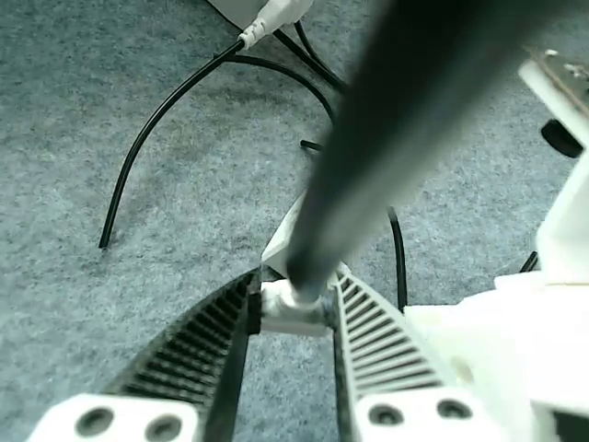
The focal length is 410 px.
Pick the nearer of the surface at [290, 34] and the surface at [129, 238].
The surface at [129, 238]
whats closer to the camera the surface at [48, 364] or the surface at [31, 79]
The surface at [48, 364]
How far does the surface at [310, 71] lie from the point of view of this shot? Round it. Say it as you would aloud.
Twenty-seven centimetres
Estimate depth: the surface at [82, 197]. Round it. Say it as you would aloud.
Nineteen centimetres
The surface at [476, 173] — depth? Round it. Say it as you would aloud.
Twenty-seven centimetres
